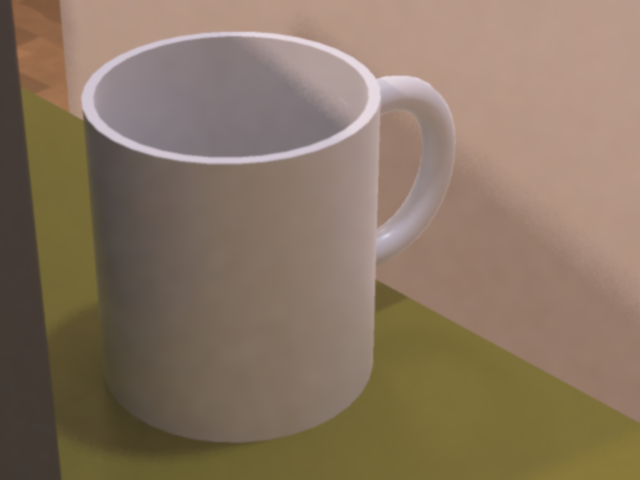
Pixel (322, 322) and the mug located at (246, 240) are 3.6 cm apart.
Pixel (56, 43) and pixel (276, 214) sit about 219.1 cm from each other.
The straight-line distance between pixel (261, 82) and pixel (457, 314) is 39.0 cm.
